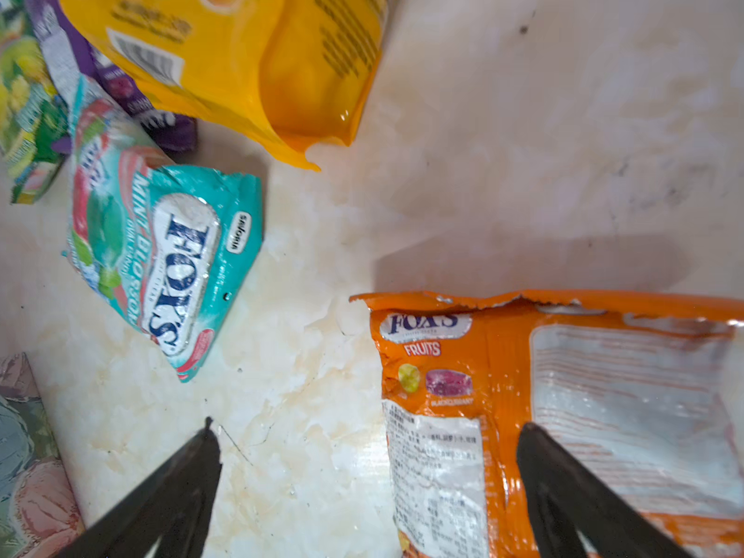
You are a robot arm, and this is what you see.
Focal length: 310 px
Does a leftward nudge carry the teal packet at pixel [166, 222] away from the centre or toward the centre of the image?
Away from the centre.

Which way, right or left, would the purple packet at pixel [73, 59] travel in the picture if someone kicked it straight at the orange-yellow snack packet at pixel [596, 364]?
Right.

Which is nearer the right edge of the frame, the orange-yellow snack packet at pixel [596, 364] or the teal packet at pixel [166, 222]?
The orange-yellow snack packet.

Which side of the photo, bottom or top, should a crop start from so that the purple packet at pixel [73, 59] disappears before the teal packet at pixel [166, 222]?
Top.

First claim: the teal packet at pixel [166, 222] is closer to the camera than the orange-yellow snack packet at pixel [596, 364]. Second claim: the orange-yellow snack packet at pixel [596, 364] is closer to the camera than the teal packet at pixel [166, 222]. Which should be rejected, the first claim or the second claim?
The first claim.

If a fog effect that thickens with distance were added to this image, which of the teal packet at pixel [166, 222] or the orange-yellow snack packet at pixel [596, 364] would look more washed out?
The teal packet.

